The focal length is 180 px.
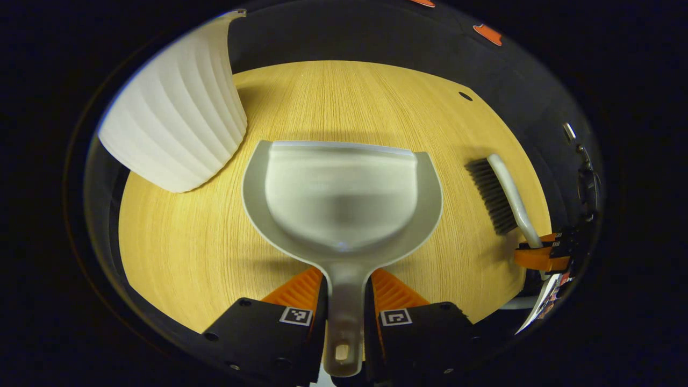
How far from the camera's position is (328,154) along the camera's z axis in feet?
0.501

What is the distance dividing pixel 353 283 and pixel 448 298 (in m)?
0.124

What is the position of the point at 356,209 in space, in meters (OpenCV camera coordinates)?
(0.012, 0.013, 0.146)

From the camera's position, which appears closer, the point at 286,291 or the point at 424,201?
the point at 286,291

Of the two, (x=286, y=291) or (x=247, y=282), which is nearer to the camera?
(x=286, y=291)

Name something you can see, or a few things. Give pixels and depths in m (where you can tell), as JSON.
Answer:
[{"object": "wooden table", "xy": [188, 257]}, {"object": "broom", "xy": [505, 196]}, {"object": "white ribbed garbage bin", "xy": [172, 118]}, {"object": "pale grey dustpan", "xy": [342, 199], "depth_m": 0.148}]

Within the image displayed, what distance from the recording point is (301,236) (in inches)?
5.26

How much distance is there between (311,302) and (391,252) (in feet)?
0.235

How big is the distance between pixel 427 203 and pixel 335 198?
3.18 inches

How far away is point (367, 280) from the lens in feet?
0.340

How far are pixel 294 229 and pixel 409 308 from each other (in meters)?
0.107

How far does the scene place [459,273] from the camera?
139 millimetres

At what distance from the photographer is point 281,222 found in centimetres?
13.5

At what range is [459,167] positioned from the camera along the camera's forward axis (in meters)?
0.189

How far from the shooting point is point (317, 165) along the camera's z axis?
0.153m

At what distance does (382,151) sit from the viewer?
15.5 cm

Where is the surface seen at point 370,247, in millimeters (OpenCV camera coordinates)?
(23, 47, 134)
